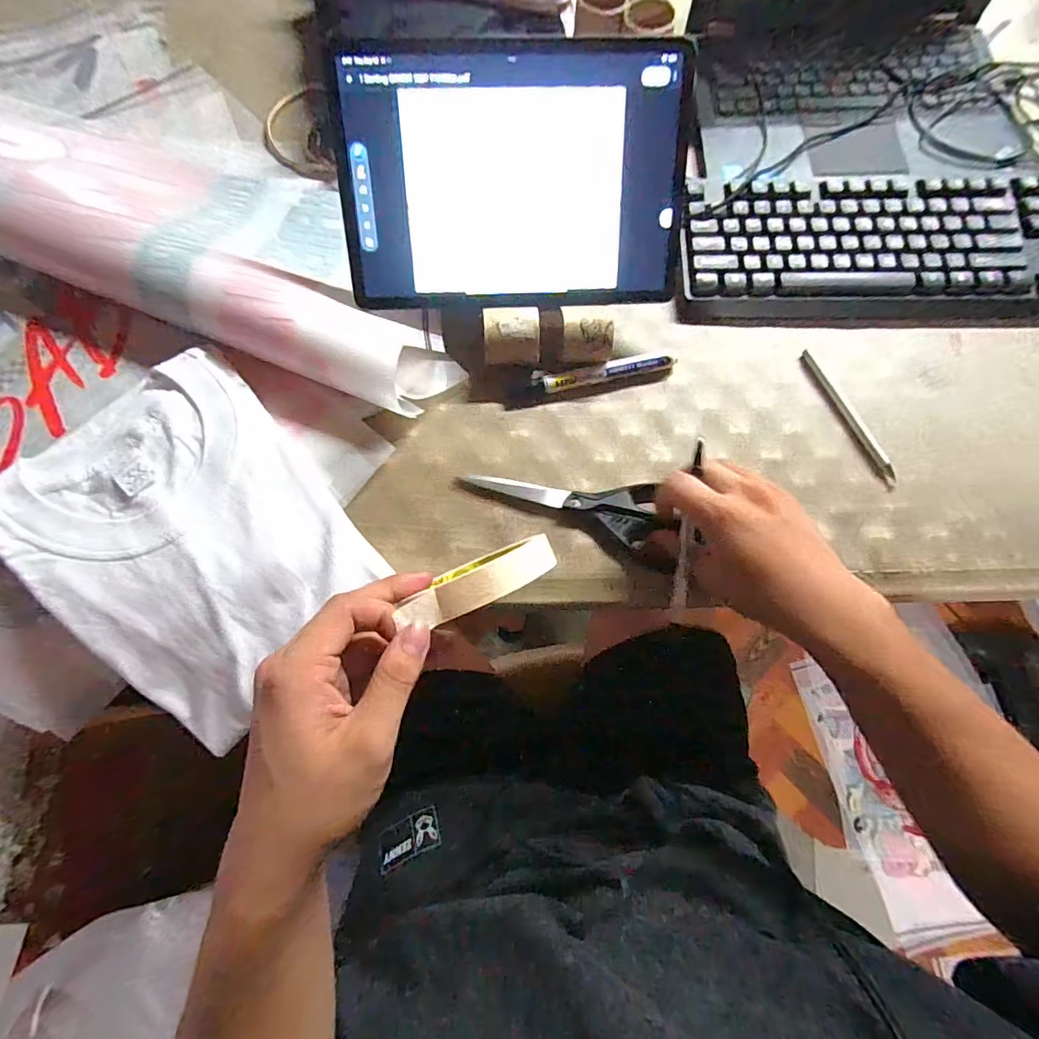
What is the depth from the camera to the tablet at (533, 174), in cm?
36.5
